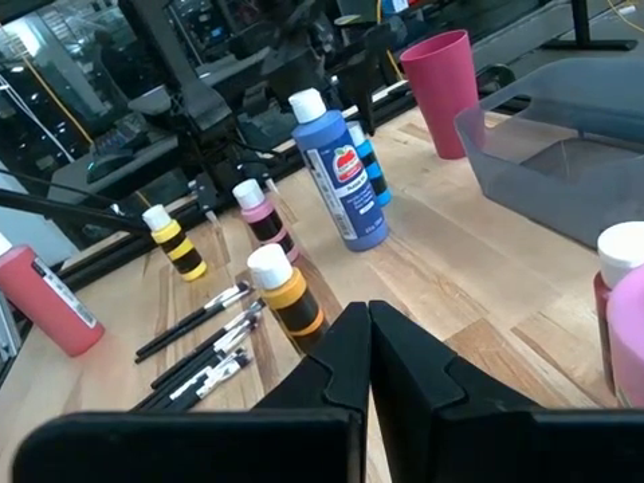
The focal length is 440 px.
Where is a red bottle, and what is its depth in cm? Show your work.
Location: (32, 287)
Edges: (18, 308), (52, 274)
Size in the image = √((52 − 18)² + (308 − 274)²) = 48 px
Physical size ≈ 5.0 cm
Distance from the camera = focal length × physical size ÷ size in the image = 440 × 5.0 ÷ 48 = 45.8 cm
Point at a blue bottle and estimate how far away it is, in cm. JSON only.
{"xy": [321, 136], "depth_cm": 38.5}
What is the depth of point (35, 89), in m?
3.242
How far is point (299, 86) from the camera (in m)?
0.399
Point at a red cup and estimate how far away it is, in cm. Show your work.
Location: (438, 59)
Edges: (420, 107), (476, 85)
Size in the image = √((476 − 420)² + (107 − 85)²) = 60 px
Physical size ≈ 6.6 cm
Distance from the camera = focal length × physical size ÷ size in the image = 440 × 6.6 ÷ 60 = 48.4 cm
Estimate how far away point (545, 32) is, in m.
3.293
